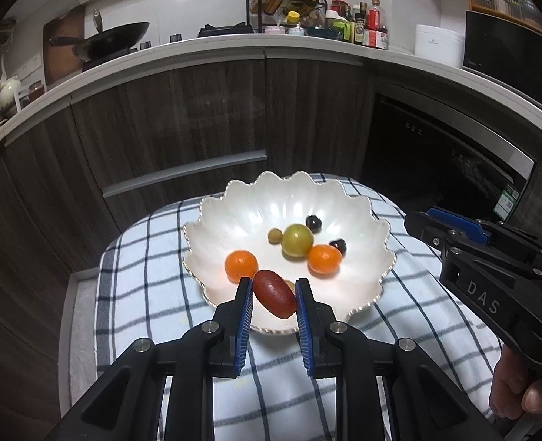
(1) Need the farther of the small yellowish fruit seen at (275, 236) and the oblong red fruit seen at (274, 297) from the camera.
Solution: small yellowish fruit
(2) Which is at less depth: the white scalloped bowl seen at (239, 211) or pixel (352, 255)?
Solution: pixel (352, 255)
(3) Pick the nearer of the green fruit seen at (297, 240) and pixel (232, 356).
Solution: pixel (232, 356)
(4) Does pixel (186, 82) lie beyond 0.2 m of the camera? (yes/no)
Solution: yes
(5) How far is the checked cloth seen at (146, 256) from me, looking through this camera? Give it in m. Digits only.
Solution: 0.335
(6) Please report the distance between the lens and pixel (224, 216). Give it in m. Digits only.
Solution: 0.358
(7) How far away does pixel (115, 358) sit from the point where this was shot? Give it in m. Digits only.
Solution: 0.201
(8) Could you tell me how far apart the green fruit seen at (297, 240) and the oblong red fruit seen at (274, 297) really are? Give it in m. Digits only.
Solution: 0.201
